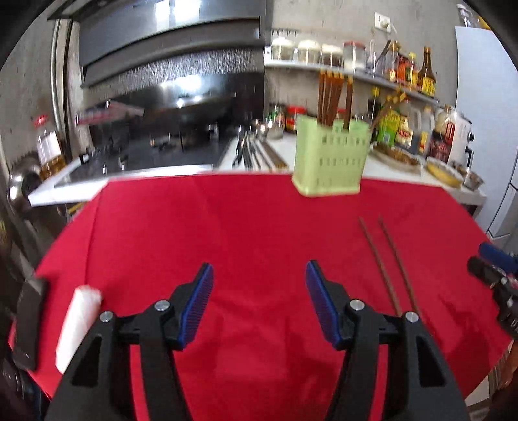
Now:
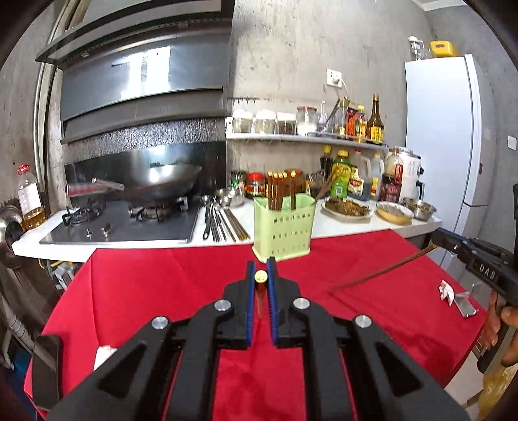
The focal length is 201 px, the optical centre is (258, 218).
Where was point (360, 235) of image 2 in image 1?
[412, 185]
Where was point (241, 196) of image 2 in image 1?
[280, 129]
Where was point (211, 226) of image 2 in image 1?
[243, 155]
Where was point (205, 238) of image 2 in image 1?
[235, 166]
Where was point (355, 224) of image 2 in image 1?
[405, 173]
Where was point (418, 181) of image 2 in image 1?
[467, 147]
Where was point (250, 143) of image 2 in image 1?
[291, 73]
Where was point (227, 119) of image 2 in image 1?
[266, 48]
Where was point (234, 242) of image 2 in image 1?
[269, 171]
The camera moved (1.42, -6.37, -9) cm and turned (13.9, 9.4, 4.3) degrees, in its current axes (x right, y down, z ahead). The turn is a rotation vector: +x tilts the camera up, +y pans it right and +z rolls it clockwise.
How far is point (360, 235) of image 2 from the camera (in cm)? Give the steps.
Same point in image 1: (412, 185)
Lens distortion: too large to triangulate
Estimated depth ≈ 59.9 cm
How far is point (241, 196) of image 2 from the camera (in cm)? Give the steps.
Same point in image 1: (280, 129)
Lens distortion: too large to triangulate
Estimated depth ≈ 82.1 cm
